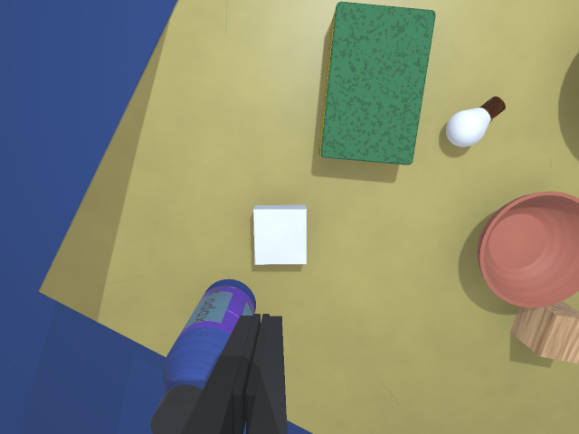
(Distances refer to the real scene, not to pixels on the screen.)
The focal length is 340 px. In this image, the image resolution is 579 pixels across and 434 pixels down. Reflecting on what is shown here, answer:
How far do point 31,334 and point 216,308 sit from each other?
41.29 inches

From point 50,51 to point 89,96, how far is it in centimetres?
13.5

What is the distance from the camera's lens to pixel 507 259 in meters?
0.30

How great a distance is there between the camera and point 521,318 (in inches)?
12.12

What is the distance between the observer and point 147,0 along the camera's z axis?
0.81 m

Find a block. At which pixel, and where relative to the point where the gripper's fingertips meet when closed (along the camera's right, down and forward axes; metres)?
[280,234], offset (0.001, -0.021, 0.170)

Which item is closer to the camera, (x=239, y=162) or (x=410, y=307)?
(x=239, y=162)

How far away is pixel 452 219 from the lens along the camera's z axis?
0.977 feet

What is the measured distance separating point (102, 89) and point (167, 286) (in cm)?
75.5

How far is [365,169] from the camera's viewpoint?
11.41 inches

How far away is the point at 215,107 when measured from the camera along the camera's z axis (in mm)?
281

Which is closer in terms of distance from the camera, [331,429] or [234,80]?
[234,80]

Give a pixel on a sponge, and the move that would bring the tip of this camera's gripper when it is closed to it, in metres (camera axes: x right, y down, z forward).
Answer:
(374,82), offset (0.071, -0.133, 0.139)

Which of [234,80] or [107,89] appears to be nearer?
[234,80]

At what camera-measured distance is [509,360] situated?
1.063ft

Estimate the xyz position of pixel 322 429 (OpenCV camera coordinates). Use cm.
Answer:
(3.3, 21.3, 34.0)

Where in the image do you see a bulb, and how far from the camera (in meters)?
(473,122), 0.255 meters

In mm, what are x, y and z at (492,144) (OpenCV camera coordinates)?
(170, -61, 285)

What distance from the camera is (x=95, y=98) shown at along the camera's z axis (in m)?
0.86

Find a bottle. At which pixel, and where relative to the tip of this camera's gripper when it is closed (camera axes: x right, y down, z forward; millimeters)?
[199, 352], offset (-46, 46, 97)

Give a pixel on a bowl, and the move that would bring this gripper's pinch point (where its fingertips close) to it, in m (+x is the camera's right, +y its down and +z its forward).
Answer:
(532, 250), offset (0.222, -0.007, 0.191)

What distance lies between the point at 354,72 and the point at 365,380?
277 mm
